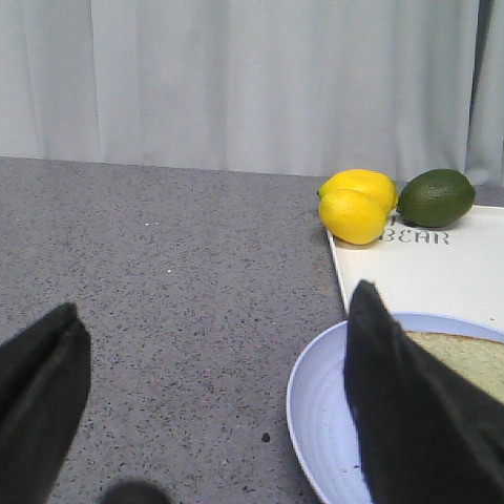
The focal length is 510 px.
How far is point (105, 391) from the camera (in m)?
0.377
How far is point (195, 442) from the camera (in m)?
0.341
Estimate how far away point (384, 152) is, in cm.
74.7
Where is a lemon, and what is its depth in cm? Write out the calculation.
Position in the image: (352, 215)
Endpoints: (320, 200), (382, 231)
Span in the image = √((382 − 320)² + (231 − 200)²) = 69 px
Real span ≈ 7.4 cm
Distance from the camera = focal length × real span / span in the image = 510 × 7.4 / 69 = 54.7 cm
